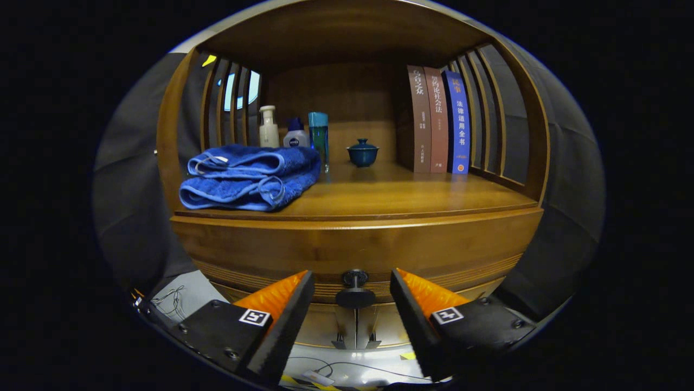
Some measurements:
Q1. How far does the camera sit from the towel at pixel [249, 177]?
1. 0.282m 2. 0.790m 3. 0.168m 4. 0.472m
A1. 3

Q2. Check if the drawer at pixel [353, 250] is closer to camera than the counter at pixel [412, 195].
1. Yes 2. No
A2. 1

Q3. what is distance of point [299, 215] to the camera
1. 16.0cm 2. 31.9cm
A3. 1

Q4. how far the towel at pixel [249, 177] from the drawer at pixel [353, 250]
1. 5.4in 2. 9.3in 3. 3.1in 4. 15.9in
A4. 1

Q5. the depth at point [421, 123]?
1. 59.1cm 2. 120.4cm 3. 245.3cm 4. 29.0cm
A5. 4

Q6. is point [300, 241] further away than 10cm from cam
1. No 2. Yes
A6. 2

